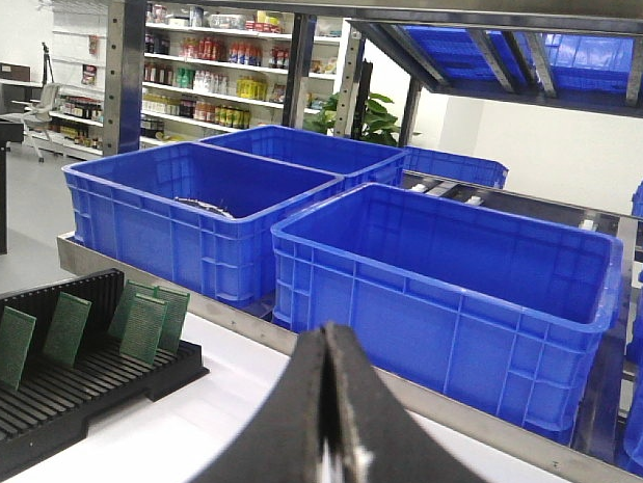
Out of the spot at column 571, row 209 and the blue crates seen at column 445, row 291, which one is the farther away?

spot at column 571, row 209

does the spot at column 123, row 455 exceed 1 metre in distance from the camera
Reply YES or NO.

NO

